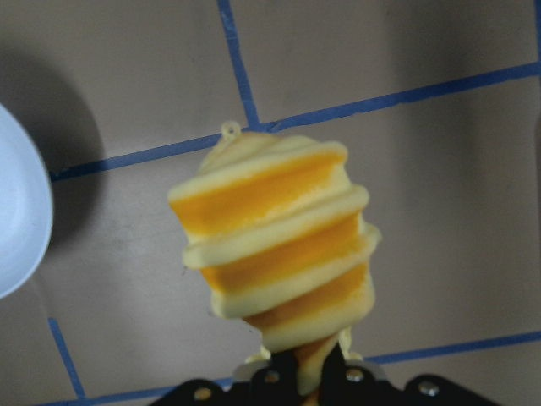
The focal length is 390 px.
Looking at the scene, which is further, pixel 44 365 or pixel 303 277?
pixel 44 365

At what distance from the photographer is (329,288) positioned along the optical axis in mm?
113

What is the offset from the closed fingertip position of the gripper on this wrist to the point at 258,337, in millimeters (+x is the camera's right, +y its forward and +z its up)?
(-28, 228, -77)

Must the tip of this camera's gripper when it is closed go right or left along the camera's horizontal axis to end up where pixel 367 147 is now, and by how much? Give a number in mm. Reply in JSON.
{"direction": "right", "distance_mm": 68}

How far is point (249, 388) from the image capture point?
11.2 cm

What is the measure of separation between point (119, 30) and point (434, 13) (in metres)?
0.26

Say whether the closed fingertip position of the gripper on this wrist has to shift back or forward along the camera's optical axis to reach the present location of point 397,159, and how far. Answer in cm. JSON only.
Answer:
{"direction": "forward", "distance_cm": 17.7}

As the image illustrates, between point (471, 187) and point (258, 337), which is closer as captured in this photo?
point (471, 187)

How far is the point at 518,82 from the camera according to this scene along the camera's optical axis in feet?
1.03

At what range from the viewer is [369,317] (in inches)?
14.74

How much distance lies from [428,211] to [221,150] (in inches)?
10.96

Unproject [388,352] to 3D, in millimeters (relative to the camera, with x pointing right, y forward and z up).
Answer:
(110, 382, -149)

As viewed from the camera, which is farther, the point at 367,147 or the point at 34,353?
the point at 34,353

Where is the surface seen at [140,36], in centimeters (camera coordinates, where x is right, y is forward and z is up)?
(-11.2, 32.5, 13.6)

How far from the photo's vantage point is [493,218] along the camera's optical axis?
13.53 inches

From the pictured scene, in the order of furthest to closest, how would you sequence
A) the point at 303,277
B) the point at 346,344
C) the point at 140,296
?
the point at 140,296
the point at 346,344
the point at 303,277

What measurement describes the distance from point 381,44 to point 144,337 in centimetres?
35.3

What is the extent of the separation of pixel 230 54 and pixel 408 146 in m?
0.17

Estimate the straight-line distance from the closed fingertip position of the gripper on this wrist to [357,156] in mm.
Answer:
212

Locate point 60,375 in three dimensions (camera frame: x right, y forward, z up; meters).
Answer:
(-0.229, 0.414, -0.186)

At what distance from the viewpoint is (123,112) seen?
1.118ft

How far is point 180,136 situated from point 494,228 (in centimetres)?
28.9

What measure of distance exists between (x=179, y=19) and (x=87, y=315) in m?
0.30

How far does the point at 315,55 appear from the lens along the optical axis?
32.0cm

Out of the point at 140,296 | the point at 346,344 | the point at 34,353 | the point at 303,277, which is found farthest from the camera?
the point at 34,353

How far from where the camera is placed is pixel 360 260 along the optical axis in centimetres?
11.4

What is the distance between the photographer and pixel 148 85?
1.096ft
